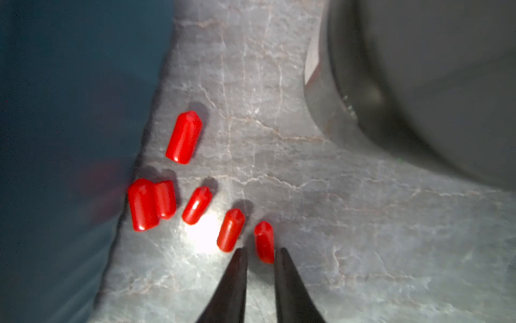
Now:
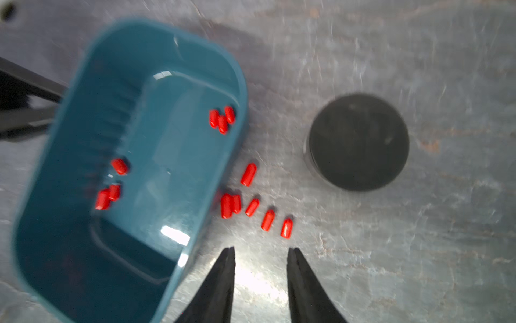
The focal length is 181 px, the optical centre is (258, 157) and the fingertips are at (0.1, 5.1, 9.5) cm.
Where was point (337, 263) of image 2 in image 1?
[365, 298]
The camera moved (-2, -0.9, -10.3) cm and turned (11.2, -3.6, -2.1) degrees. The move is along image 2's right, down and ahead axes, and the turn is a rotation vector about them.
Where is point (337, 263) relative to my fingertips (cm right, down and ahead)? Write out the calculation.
Match in image 1: (365, 298)
Lens distortion: small
With the camera's turn undone = (365, 298) rotated by (-11.2, 3.6, 2.1) degrees = (399, 381)
Disparity in y = 381 - 263 = 118 px
Pixels from centre = 381 - 157 = 224 px
Depth = (focal length * move down - pixels from centre * move ahead) / disparity = (181 * (-0.9) - 224 * (-10.3)) / 118 = (-162.9 - (-2307.2)) / 118 = 2144.3 / 118 = 18.2 cm
Right of the camera: about 7.9 cm
Down from the camera: about 9.9 cm
Offset = (right, down, depth) - fingertips = (7.9, 9.9, 18.2) - (0.1, 5.1, 9.5) = (7.8, 4.8, 8.7) cm
Would closing now pinch that exact spot? no
